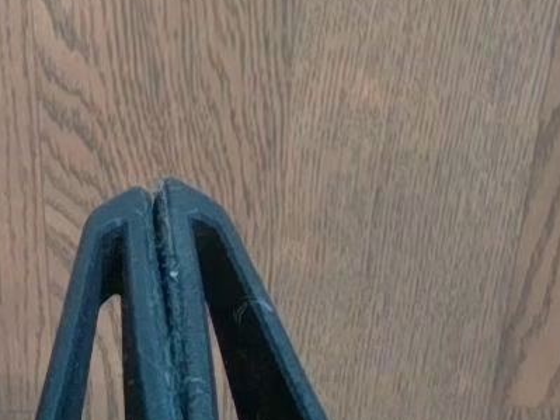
1. Who's closer to the camera, the spot at (198, 51) or the spot at (376, 371)?
That's the spot at (198, 51).
2. Camera-to-spot at (517, 97) range (m)?
0.48 m.
3. How far is the spot at (329, 122) from where the picture was taken (m)?
0.47 m or so.
